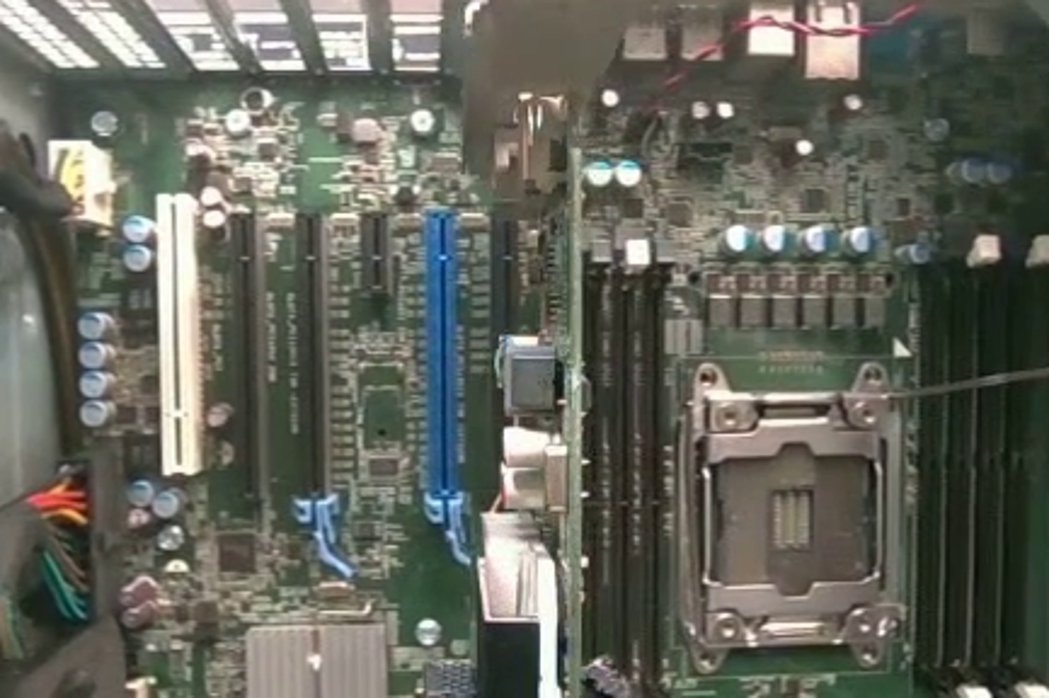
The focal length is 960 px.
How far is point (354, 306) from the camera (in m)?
0.31
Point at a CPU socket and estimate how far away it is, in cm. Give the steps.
Pixel: (788, 473)
Edges: (790, 393), (790, 645)
Size in the image = 645 - 393 = 252 px
Actual size ≈ 8.4 cm
Depth = focal length · actual size / size in the image = 960 · 8.4 / 252 = 32.0 cm
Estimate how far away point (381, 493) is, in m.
0.31
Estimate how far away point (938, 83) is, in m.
0.32
